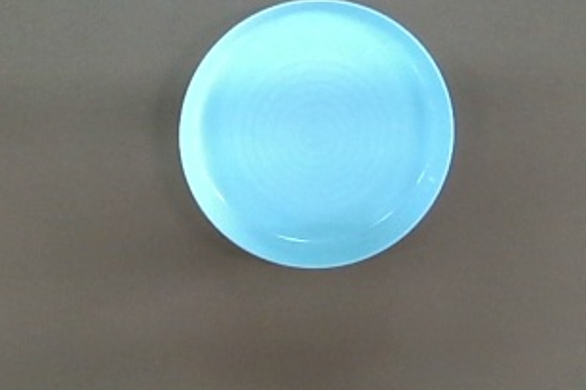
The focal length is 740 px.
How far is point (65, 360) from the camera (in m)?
0.566
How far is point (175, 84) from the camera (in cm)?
49.6
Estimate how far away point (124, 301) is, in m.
0.550
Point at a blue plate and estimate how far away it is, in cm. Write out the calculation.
Position in the image: (316, 122)
Edge pixels: (179, 134), (451, 134)
Apparent size = 451 − 179 = 272 px
Physical size ≈ 18.3 cm
Depth = focal length × physical size / apparent size = 740 × 18.3 / 272 = 49.8 cm
